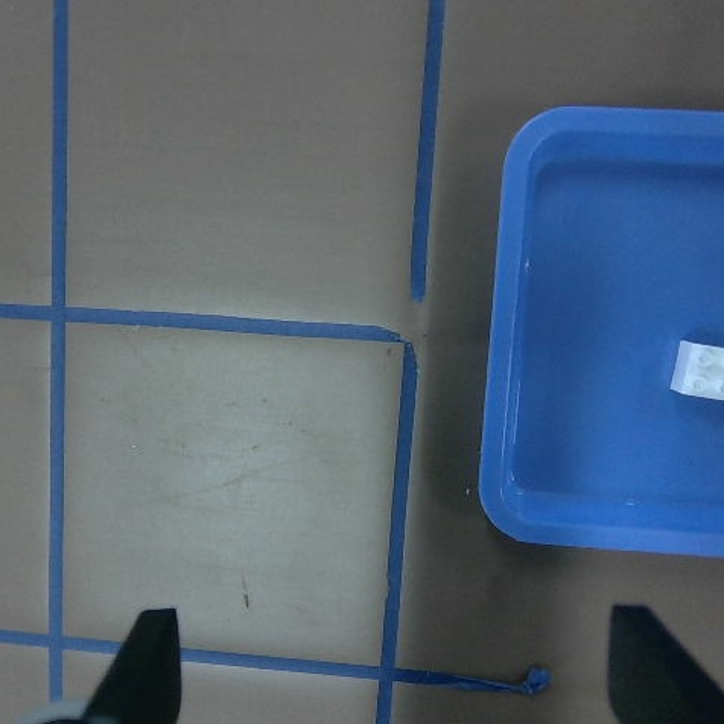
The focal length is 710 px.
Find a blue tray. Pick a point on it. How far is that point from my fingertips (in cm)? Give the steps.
Where the fingertips would meet: at (397, 614), depth ≈ 16.0 cm
Blue tray: at (659, 228), depth ≈ 44.4 cm
Ahead = object depth - fingertip depth = 44.4 - 16.0 = 28.4 cm
Right of the fingertips ≈ 18.7 cm
Down from the fingertips ≈ -14.1 cm
Distance = √(ahead² + right² + down²) = √(28.4² + 18.7² + (-14.1)²) = 36.8 cm
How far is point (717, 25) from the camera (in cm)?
42.7
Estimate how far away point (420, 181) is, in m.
0.452
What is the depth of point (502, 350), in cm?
43.0
